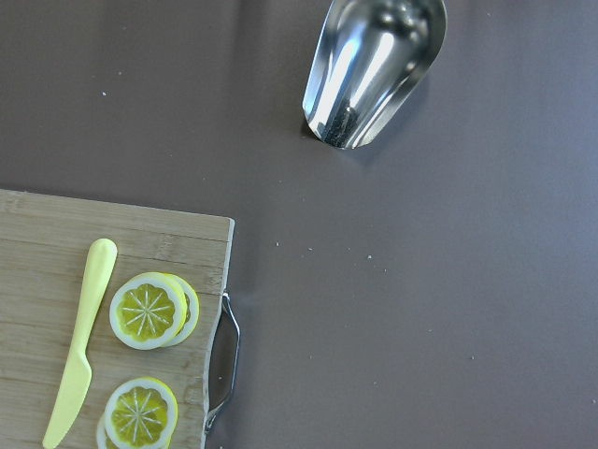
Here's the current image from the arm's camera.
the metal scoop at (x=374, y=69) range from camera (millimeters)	362
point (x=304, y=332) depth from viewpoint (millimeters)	370
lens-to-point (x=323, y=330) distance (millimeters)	370
